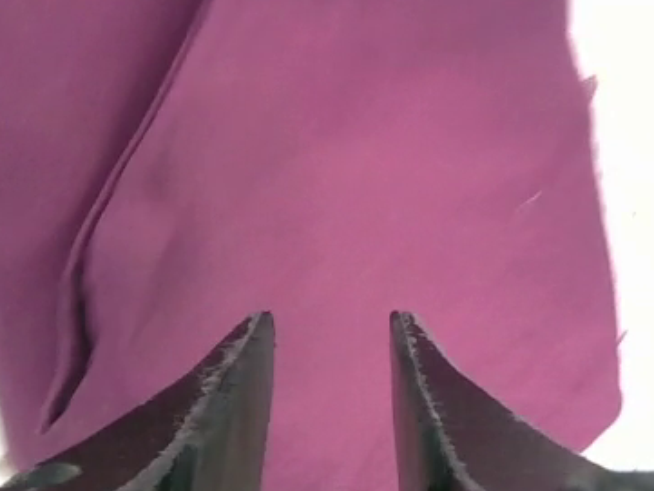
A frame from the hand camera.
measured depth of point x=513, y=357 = 31 centimeters
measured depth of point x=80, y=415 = 21 centimeters
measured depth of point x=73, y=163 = 20 centimeters
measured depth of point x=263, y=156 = 22 centimeters
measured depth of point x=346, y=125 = 23 centimeters
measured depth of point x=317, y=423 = 25 centimeters
